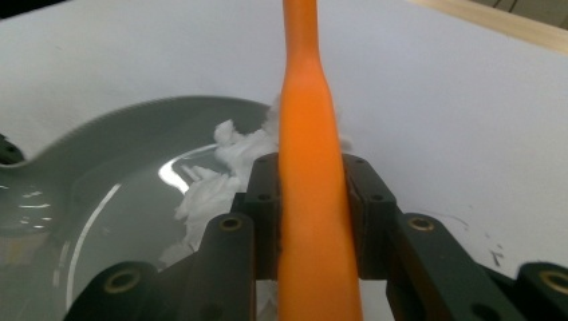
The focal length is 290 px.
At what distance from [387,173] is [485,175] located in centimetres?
6.2

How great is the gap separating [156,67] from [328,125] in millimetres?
207

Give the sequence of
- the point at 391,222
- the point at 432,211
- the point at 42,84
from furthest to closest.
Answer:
the point at 42,84 > the point at 432,211 > the point at 391,222

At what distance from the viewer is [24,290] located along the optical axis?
0.462 feet

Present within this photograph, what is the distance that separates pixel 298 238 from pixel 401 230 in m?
0.028

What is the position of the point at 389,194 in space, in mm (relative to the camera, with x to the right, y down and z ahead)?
(29, 9, 79)

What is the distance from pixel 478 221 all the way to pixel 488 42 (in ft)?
0.658

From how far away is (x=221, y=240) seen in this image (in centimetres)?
6.5

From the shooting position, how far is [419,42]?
0.275 meters

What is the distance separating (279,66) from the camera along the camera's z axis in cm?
25.6

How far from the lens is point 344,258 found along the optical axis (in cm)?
7.8

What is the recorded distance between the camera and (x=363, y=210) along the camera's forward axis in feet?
0.251

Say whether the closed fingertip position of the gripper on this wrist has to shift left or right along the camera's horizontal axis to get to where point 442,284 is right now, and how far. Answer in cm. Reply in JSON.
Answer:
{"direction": "right", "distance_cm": 1.9}

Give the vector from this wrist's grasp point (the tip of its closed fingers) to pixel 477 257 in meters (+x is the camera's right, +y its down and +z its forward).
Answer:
(0.093, 0.045, 0.039)

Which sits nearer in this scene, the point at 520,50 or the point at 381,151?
the point at 381,151

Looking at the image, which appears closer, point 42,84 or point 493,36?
point 42,84

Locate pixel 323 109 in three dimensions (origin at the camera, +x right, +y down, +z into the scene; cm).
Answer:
(1.7, -2.1, 12.1)

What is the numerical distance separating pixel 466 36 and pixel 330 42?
0.438 ft

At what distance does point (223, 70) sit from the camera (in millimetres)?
253

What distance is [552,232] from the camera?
0.524 feet

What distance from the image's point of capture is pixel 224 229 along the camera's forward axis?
0.069 metres

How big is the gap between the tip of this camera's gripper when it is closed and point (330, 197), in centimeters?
2.5

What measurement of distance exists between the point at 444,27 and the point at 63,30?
0.390 metres

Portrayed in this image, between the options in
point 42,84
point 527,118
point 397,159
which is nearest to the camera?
point 397,159

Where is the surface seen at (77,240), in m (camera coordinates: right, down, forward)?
(-0.119, 0.046, 0.166)

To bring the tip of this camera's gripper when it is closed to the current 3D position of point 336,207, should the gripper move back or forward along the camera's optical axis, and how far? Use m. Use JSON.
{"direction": "back", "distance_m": 0.027}

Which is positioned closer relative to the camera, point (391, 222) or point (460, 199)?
point (391, 222)
